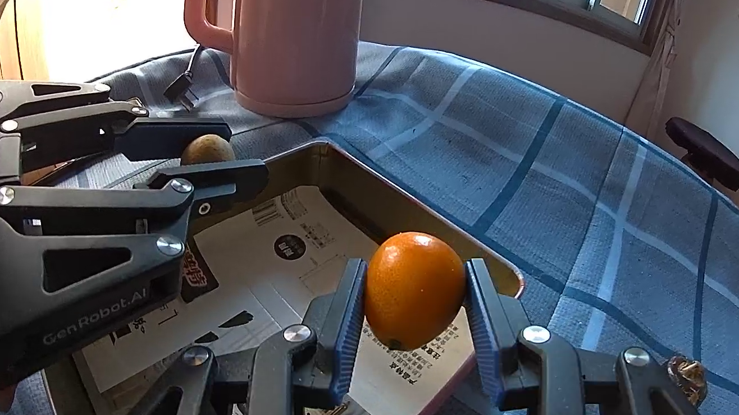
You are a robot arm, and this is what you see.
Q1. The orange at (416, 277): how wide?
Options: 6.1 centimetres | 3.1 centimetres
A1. 3.1 centimetres

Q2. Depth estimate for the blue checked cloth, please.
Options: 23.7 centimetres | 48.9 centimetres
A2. 23.7 centimetres

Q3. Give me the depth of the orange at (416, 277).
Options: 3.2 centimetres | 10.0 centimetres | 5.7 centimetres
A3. 10.0 centimetres

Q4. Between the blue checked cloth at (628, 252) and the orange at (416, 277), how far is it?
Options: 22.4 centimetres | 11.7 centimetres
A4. 22.4 centimetres

